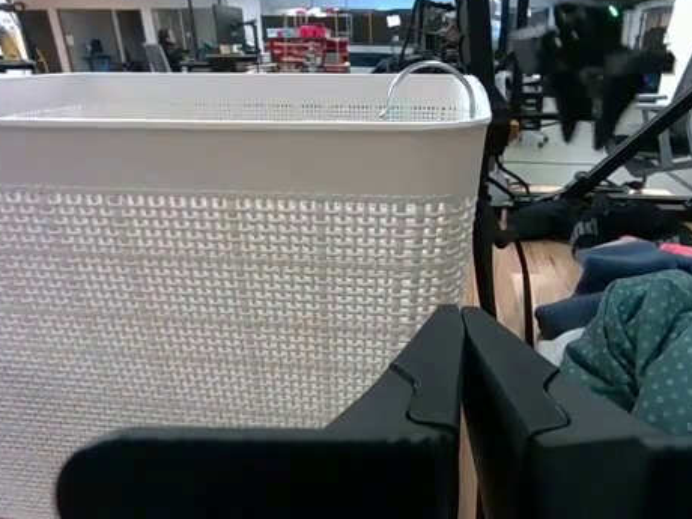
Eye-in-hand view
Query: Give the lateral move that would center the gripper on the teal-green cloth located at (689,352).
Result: The arm's lateral step to align the jaws with the teal-green cloth is 0.160 m to the right.
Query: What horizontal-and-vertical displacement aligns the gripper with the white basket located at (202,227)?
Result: To center the white basket on the tool axis, the gripper moves 0.092 m to the left and 0.000 m up.
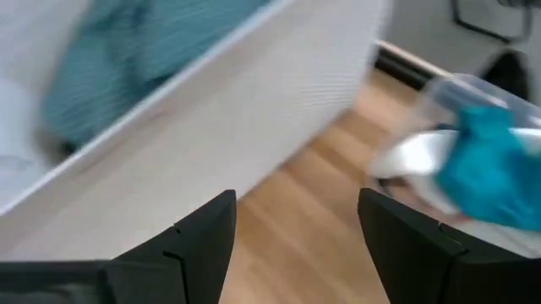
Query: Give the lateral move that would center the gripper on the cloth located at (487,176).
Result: The arm's lateral step to align the jaws with the cloth located at (487,176) is 0.153 m to the right.
